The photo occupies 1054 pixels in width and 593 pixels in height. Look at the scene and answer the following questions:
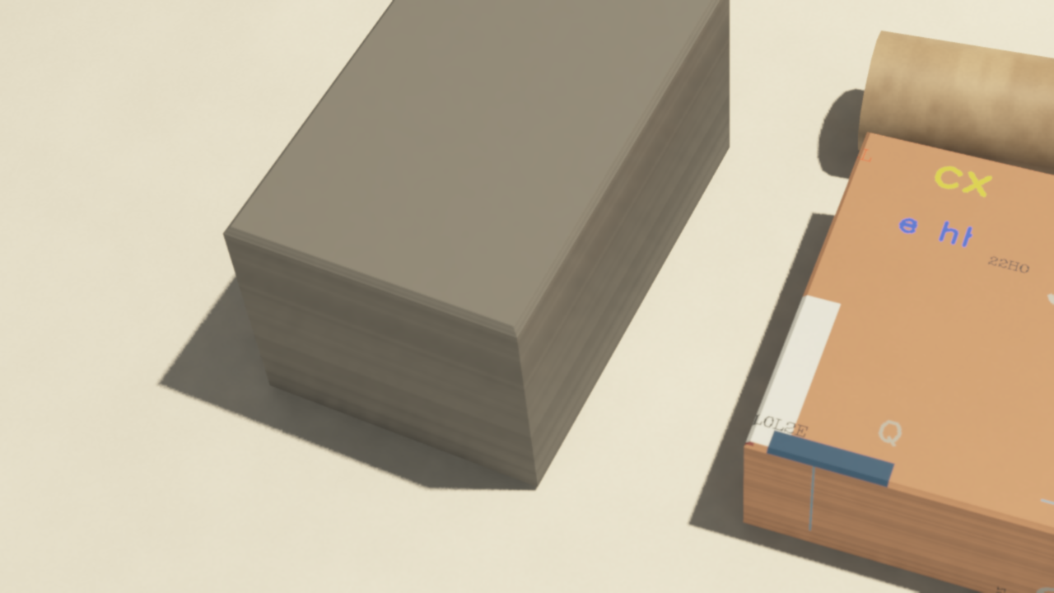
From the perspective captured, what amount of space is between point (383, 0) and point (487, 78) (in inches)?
3.66

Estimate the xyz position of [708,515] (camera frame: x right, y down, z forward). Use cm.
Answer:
(3.3, 4.0, 37.2)

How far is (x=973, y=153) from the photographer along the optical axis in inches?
15.81

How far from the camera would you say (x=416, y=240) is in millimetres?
353

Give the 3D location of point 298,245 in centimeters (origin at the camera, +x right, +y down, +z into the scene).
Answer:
(-4.0, -0.9, 35.5)

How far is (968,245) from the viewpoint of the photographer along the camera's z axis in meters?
0.372

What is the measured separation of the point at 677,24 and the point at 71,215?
0.451ft

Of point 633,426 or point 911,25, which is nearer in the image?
point 633,426

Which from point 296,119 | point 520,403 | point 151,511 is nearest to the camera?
point 520,403

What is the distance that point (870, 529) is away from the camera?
355 mm

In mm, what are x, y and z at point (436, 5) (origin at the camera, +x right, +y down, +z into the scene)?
(-17, -55, 388)

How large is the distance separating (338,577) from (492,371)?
0.167 ft

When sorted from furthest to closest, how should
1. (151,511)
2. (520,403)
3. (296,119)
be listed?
(296,119) > (151,511) > (520,403)

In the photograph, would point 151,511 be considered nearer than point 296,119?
Yes

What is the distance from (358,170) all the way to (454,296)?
0.114 ft

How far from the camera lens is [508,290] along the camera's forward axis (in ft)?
1.132

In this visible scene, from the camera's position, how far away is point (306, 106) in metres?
0.443

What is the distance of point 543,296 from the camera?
0.346 meters

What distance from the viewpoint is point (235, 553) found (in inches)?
14.76

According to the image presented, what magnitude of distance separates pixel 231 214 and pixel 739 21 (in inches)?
4.69

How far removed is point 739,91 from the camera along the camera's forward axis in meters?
0.435

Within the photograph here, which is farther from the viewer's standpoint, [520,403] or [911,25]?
[911,25]

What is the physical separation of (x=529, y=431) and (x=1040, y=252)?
0.098 meters
